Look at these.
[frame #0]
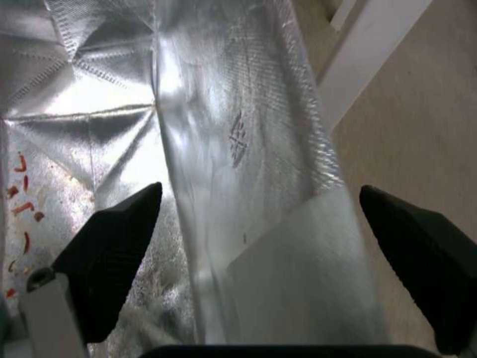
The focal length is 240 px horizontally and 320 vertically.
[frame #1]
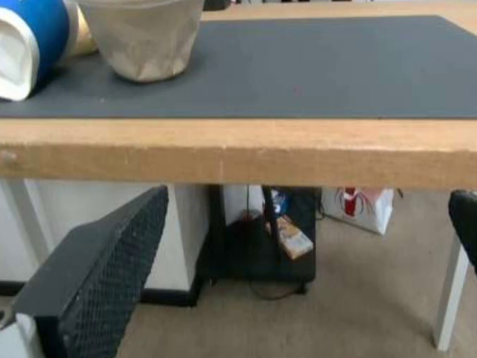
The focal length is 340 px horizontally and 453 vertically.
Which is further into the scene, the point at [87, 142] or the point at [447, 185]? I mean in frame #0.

the point at [447, 185]

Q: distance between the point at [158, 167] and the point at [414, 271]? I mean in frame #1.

47.6 inches

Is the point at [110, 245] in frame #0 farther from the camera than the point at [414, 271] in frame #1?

no

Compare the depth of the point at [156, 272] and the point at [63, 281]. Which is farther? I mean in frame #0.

the point at [156, 272]

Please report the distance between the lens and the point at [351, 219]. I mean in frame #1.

55.1 inches

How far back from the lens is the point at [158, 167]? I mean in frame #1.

8.7 inches

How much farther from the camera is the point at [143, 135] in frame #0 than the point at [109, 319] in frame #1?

10.3 inches

